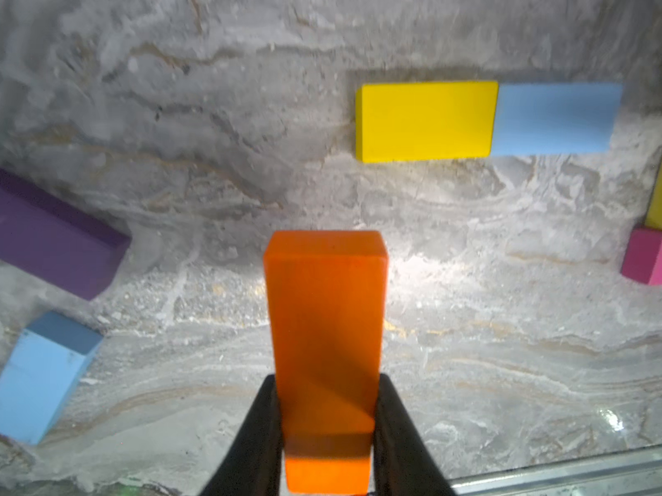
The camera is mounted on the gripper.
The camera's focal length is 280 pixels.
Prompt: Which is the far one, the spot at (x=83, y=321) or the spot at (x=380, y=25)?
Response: the spot at (x=83, y=321)

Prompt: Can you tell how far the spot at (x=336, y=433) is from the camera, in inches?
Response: 3.6 inches

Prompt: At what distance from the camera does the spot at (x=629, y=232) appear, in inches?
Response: 6.4 inches

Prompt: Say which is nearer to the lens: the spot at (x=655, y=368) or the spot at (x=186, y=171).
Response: the spot at (x=186, y=171)

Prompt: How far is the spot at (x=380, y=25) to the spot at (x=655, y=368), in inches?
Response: 10.8 inches

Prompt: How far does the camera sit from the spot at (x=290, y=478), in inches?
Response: 3.9 inches

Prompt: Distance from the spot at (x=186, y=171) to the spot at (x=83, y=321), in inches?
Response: 3.7 inches

